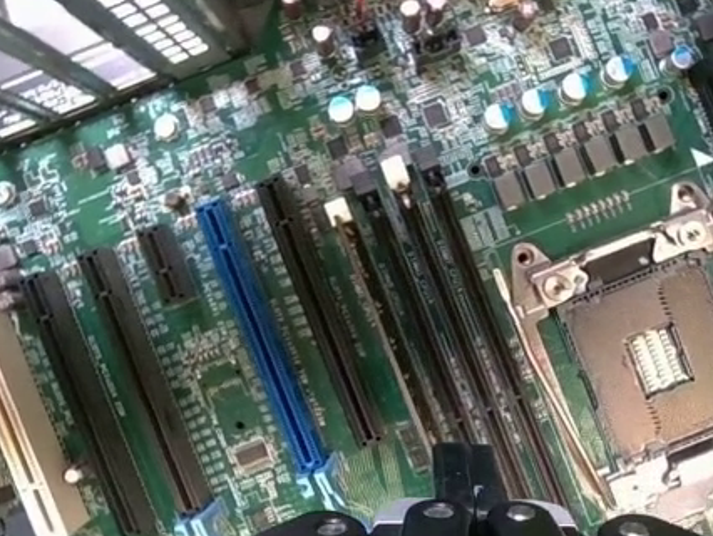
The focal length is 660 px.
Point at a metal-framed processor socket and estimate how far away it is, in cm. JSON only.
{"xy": [658, 355], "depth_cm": 21.5}
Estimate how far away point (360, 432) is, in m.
0.206
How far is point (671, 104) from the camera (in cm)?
21.5
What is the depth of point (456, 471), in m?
0.137
